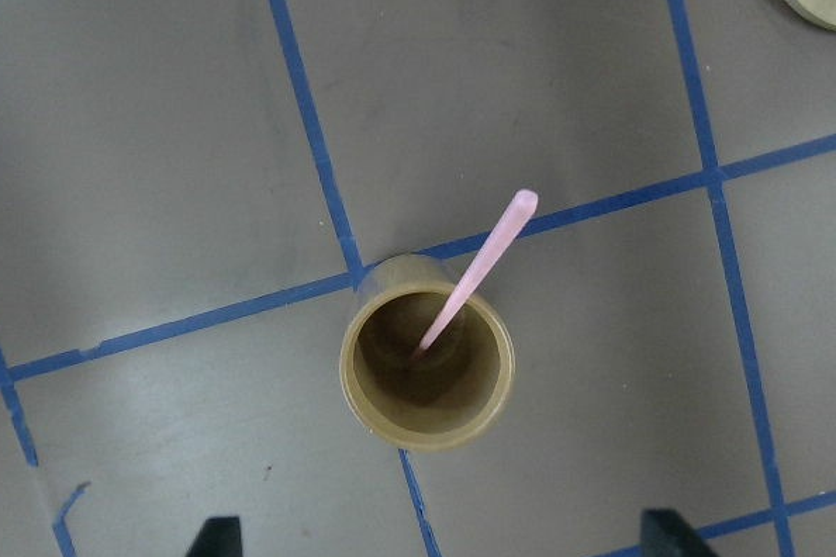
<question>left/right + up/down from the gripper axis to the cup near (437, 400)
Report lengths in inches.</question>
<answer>It's 0.6 in to the right and 1.0 in down in the gripper's frame.</answer>
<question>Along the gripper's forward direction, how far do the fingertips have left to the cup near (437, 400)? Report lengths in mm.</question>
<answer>The cup near (437, 400): 205 mm.</answer>
